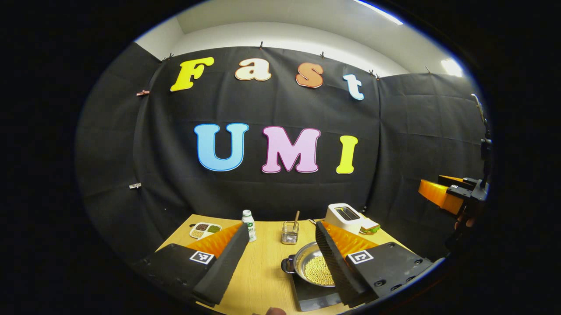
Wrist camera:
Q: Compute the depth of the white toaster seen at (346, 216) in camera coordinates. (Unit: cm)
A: 54.3
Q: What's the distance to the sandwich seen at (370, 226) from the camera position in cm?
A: 53.0
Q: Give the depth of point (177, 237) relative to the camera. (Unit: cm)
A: 47.7
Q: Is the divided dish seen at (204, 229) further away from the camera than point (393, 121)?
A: no
